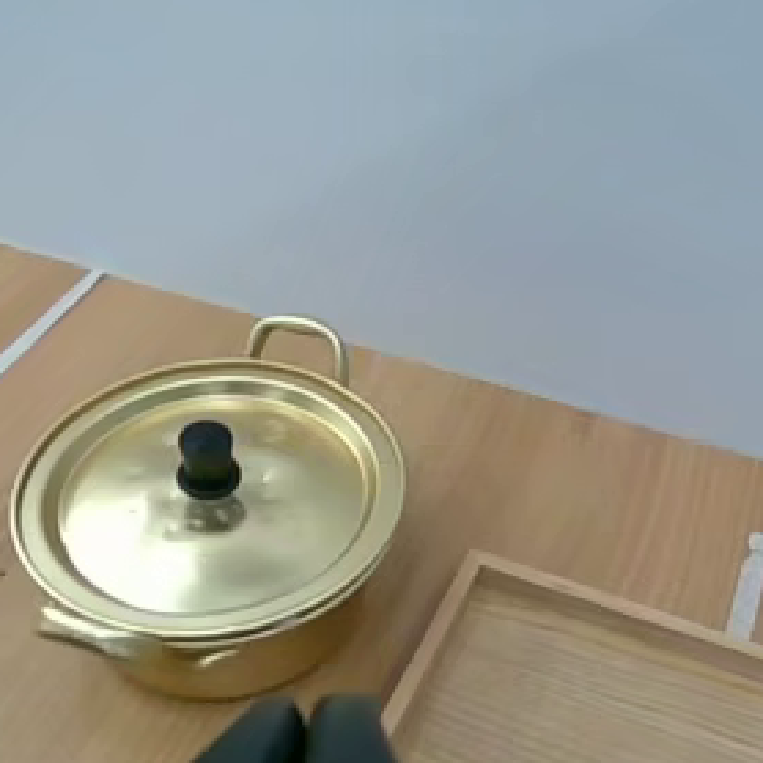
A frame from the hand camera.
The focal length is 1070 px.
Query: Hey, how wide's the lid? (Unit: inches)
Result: 6.5
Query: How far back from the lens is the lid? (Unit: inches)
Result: 17.7
